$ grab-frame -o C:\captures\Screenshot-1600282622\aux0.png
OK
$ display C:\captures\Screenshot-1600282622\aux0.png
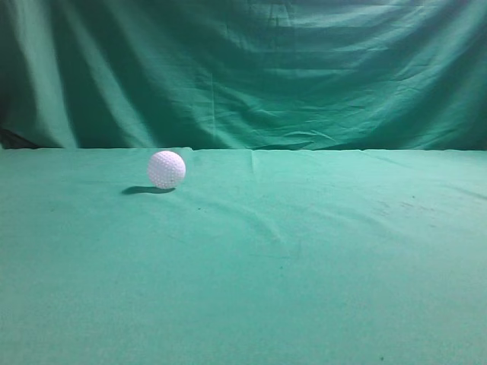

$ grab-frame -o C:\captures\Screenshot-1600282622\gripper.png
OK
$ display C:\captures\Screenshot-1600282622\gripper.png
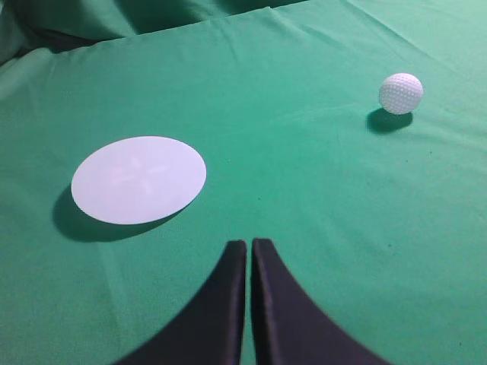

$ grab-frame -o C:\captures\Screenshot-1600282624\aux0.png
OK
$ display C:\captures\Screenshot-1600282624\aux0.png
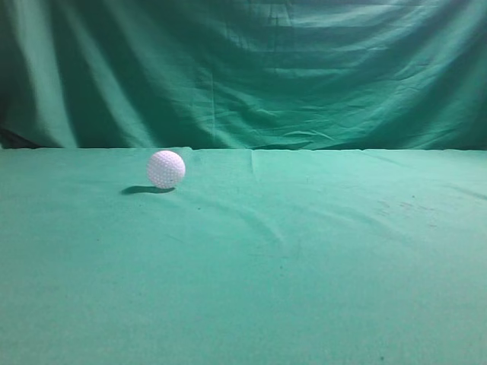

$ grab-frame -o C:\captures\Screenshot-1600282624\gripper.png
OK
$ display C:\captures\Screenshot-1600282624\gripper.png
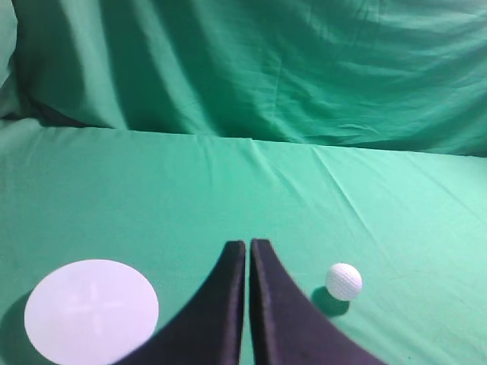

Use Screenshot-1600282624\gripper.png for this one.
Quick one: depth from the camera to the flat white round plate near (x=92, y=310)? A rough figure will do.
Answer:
14 inches
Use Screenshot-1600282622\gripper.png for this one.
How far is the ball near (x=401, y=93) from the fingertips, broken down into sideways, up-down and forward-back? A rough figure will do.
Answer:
6 inches right, 0 inches up, 10 inches forward
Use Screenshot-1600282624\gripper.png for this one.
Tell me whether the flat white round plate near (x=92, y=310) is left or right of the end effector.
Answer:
Left
